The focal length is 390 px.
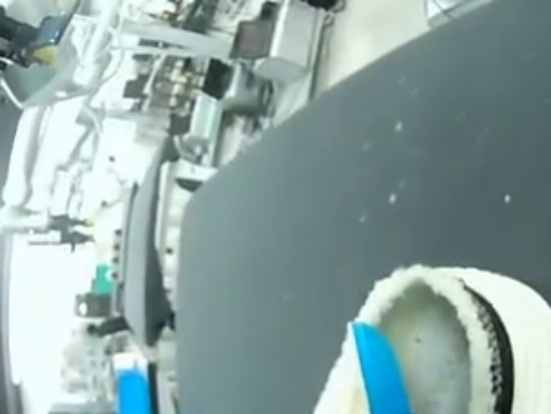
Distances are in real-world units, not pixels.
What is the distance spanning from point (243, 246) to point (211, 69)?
2133 mm

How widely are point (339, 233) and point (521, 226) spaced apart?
126 mm

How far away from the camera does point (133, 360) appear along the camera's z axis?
145.8cm

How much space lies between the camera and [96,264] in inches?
188.08

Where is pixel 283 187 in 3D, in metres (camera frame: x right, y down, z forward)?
(0.007, -0.016, 0.333)

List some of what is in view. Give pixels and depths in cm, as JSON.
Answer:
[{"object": "shoe", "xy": [495, 356], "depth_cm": 8.6}]

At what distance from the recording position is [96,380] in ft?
15.187

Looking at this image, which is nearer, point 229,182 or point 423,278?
point 423,278

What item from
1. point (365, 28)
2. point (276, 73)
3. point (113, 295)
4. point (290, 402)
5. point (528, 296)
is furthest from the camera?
point (113, 295)

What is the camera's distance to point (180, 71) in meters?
3.681

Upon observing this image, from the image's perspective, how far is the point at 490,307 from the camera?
9.8 centimetres

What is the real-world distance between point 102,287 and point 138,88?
276.4cm

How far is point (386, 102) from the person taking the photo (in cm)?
22.6

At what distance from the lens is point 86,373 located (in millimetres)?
4560

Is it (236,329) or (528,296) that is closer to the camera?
(528,296)

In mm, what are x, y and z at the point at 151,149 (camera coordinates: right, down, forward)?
(-1616, -767, 4732)

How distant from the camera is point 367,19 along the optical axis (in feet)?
5.375

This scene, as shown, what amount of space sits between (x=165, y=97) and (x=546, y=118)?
3.896 meters
